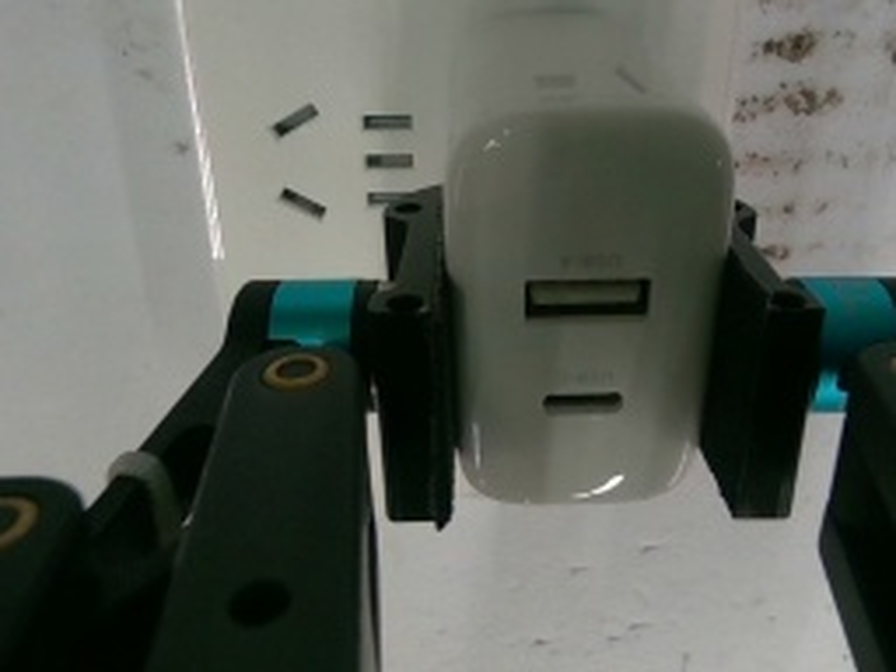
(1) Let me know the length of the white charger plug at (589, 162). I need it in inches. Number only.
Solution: 2.5
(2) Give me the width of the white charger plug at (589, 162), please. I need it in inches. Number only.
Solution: 1.3
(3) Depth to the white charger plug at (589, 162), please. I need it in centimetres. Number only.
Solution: 8.6
